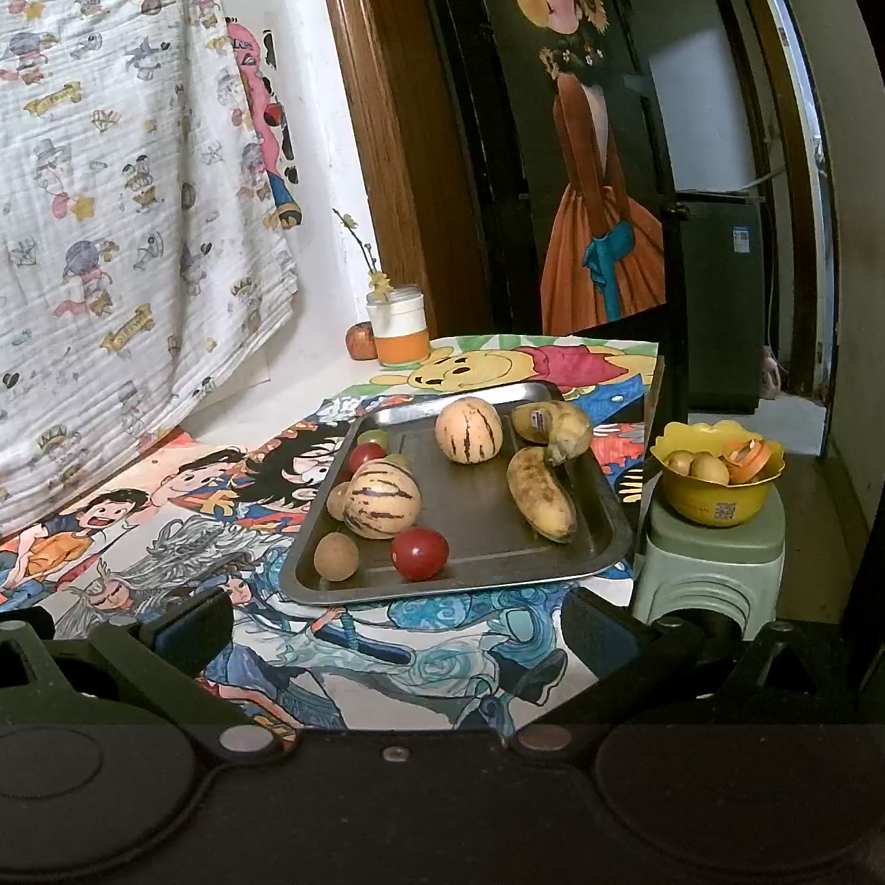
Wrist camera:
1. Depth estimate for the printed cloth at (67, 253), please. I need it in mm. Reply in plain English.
Seen from the camera, the printed cloth at (67, 253) lies at a depth of 401 millimetres.
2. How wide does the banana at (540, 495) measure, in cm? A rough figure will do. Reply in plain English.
The true width of the banana at (540, 495) is 3 centimetres.
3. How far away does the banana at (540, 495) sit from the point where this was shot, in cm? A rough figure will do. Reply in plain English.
The banana at (540, 495) is at a depth of 29 centimetres.
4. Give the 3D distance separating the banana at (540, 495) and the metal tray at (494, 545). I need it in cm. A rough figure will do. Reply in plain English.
Straight-line distance, the banana at (540, 495) to the metal tray at (494, 545): 4 centimetres.
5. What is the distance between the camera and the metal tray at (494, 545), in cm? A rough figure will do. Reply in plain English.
In this image, the depth of the metal tray at (494, 545) is roughly 30 centimetres.
